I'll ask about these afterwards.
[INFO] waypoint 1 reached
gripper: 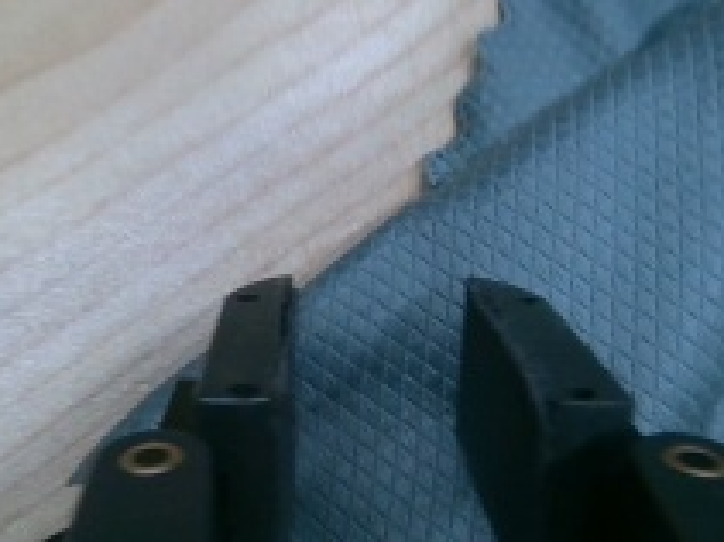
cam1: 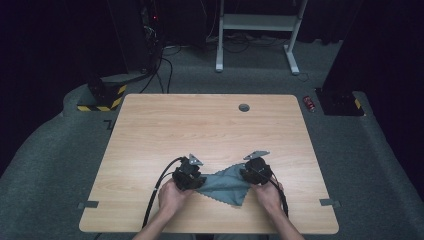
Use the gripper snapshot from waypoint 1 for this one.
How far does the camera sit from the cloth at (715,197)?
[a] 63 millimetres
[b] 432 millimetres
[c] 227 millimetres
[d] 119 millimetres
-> d
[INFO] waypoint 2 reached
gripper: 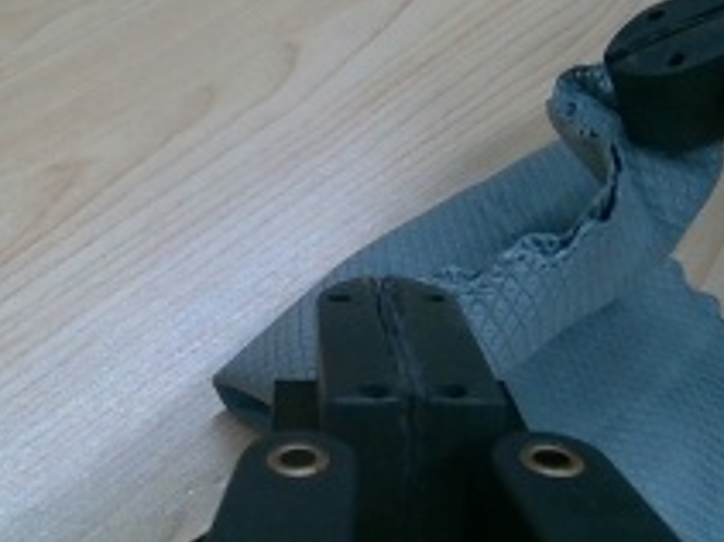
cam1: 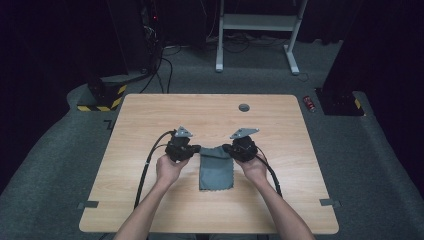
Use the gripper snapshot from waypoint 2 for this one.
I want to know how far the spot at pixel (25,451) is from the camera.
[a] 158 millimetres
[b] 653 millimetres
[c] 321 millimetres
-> a
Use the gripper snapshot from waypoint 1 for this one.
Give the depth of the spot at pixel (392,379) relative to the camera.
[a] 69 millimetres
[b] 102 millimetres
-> b
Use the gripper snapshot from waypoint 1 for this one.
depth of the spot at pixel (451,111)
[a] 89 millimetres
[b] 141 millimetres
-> b
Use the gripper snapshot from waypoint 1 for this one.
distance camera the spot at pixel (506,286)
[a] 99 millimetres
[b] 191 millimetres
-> a
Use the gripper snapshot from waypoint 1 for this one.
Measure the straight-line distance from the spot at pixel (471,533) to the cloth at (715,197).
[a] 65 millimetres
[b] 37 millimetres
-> a
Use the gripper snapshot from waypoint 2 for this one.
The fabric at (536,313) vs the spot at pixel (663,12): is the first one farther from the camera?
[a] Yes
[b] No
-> b
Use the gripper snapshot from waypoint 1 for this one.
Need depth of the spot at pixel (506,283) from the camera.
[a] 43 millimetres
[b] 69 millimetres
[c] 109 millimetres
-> c
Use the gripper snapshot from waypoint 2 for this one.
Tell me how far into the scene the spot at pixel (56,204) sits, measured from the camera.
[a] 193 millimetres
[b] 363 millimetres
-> a
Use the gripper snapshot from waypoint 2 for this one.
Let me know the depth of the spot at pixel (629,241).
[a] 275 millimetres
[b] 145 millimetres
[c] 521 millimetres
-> b
